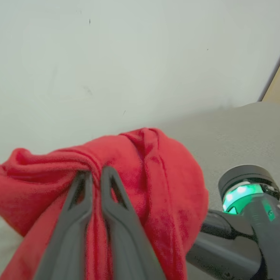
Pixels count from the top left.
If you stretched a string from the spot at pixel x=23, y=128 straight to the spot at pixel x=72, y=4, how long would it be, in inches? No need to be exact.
About 12 in apart.
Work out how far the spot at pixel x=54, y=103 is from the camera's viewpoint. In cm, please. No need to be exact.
56 cm.
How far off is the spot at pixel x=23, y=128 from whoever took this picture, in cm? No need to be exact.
Close to 52 cm.
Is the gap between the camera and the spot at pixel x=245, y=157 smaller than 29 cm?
Nope.
